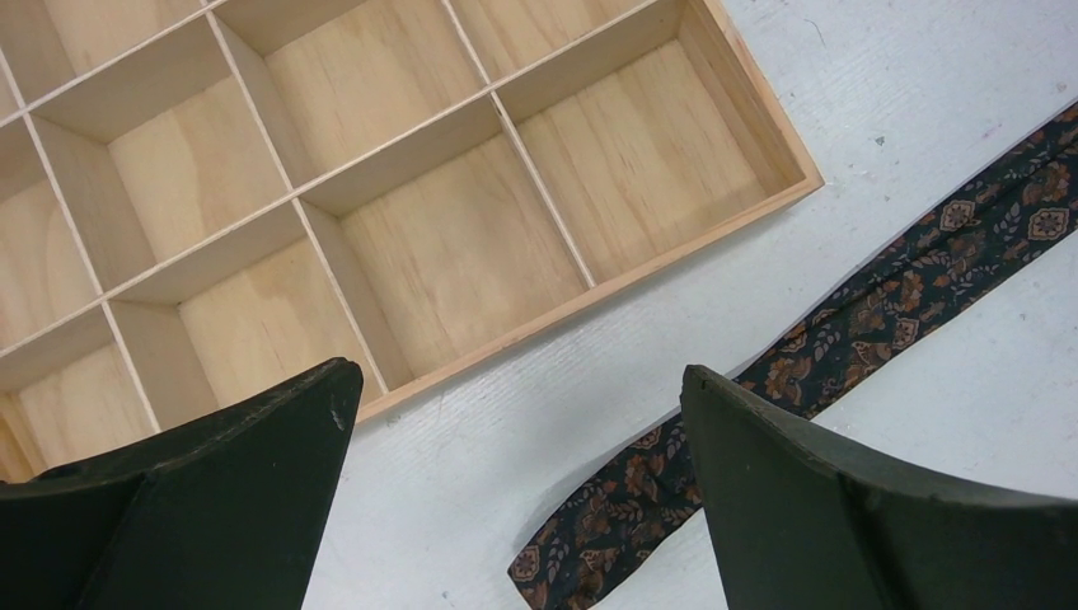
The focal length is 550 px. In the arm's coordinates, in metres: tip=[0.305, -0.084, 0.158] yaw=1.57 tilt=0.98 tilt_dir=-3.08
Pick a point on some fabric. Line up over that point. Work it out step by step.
Fabric: pixel (1008, 215)
Where the gripper would land: (552, 368)
Gap right in the image: about 0.235 m
Gap up in the image: about 0.081 m
Image right, in the arm's axes = (cos(yaw), sin(yaw)) = (cos(1.57), sin(1.57)) = (0.001, 1.000)
Image up, in the arm's axes = (-sin(yaw), cos(yaw)) = (-1.000, 0.001)
Move = gap right * image right + gap up * image up = 0.235 * (0.001, 1.000) + 0.081 * (-1.000, 0.001) = (-0.081, 0.235) m
Goal = tip + move = (0.305, -0.084) + (-0.081, 0.235) = (0.224, 0.151) m
Length of the move = sqrt((-0.081)^2 + 0.235^2) = 0.249 m
Already lined up (within 0.02 m)? 0.249 >= 0.02, so no
